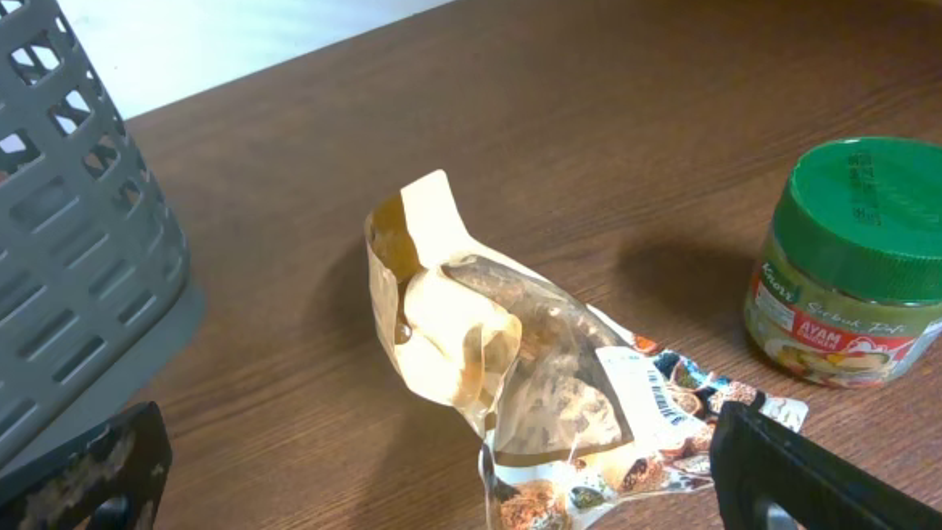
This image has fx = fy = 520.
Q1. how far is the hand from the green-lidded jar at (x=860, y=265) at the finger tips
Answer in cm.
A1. 16.5 cm

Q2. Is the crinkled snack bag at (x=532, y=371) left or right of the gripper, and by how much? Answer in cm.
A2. 3.4 cm right

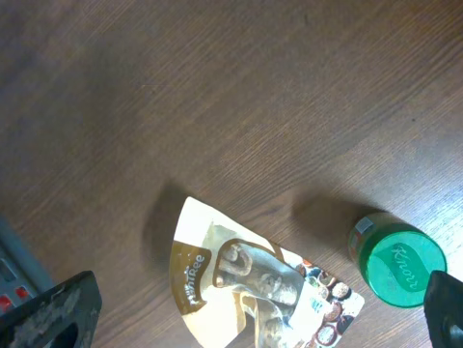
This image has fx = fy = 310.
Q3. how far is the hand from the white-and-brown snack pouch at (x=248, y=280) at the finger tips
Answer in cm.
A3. 23.0 cm

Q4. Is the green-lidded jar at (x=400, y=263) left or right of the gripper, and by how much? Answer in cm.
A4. 11.0 cm right

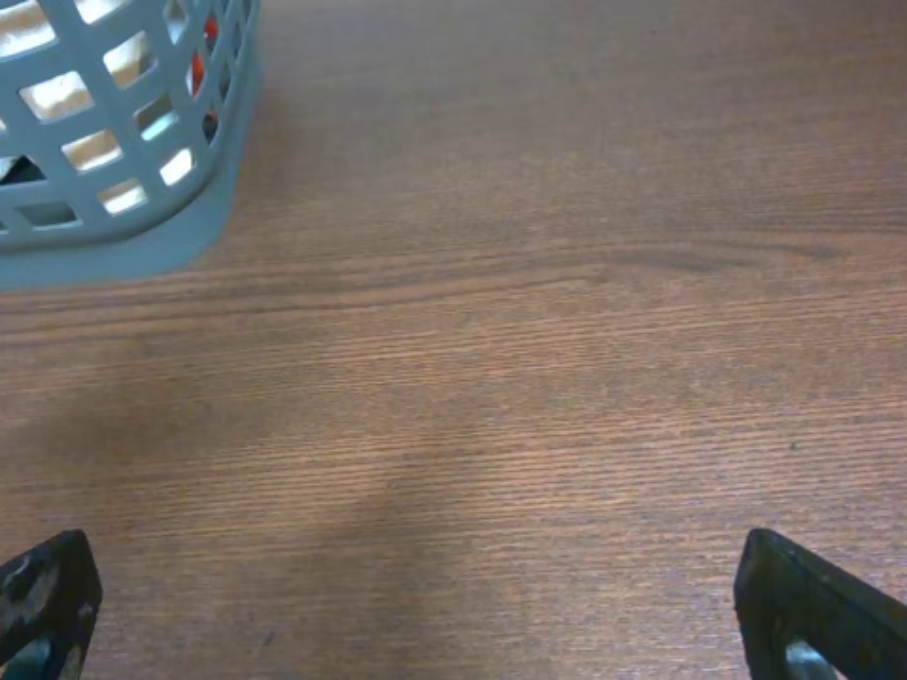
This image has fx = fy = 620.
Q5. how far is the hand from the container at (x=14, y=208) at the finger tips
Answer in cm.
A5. 23.3 cm

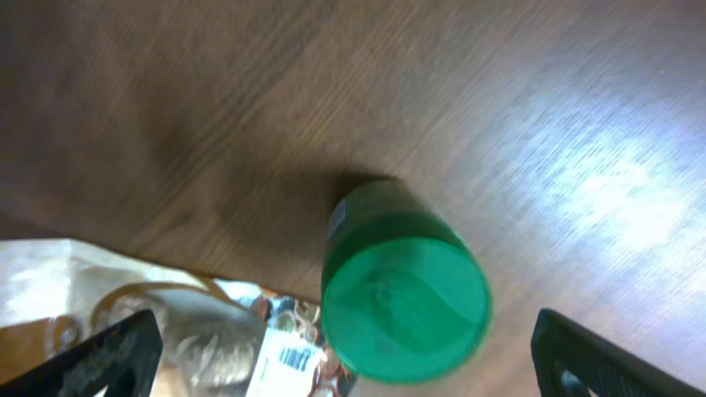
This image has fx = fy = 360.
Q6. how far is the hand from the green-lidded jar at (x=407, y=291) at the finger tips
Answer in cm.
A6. 4.2 cm

